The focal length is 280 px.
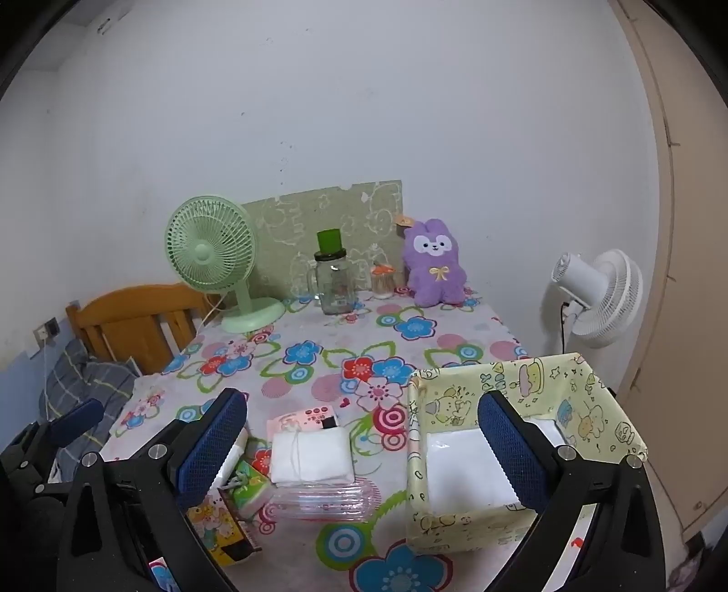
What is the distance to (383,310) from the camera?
0.62 metres

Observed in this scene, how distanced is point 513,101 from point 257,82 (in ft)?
2.27

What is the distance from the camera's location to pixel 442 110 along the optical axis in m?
0.55

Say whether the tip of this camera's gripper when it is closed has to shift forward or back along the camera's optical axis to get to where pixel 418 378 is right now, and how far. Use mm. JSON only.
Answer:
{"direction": "forward", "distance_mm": 125}

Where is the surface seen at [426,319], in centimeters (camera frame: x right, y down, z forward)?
(13.0, 1.6, 55.8)

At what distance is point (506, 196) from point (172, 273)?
3.301 ft

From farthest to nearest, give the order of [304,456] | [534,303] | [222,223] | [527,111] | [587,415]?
1. [534,303]
2. [527,111]
3. [222,223]
4. [304,456]
5. [587,415]

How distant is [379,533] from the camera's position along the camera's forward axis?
0.20m

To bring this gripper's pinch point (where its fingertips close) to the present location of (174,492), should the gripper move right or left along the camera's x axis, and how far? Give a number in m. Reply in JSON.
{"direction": "left", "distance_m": 0.052}

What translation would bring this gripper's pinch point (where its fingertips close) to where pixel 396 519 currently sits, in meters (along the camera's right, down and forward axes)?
(0.032, 0.157, 0.080)

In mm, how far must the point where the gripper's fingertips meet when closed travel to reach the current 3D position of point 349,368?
319

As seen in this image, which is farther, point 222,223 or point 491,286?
point 491,286

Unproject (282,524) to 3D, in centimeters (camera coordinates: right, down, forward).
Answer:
(-7.8, 20.9, 21.0)

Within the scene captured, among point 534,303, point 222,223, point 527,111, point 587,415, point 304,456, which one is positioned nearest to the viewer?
point 587,415

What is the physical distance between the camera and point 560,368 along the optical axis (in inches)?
9.42

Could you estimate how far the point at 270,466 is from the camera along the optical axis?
0.26 metres

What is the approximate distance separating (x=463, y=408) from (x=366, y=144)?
619 mm

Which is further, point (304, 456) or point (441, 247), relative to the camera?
point (441, 247)

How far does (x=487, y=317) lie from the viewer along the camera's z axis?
534 millimetres

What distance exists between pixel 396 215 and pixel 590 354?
95.7cm

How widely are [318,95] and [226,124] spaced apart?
258mm

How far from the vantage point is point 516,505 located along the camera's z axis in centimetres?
12.0

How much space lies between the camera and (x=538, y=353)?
2.747 feet

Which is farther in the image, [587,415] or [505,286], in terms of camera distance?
[505,286]

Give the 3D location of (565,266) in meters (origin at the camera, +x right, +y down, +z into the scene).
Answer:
(0.514, -0.114, 0.563)

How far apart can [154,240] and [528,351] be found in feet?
4.24

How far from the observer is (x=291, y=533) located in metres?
0.20
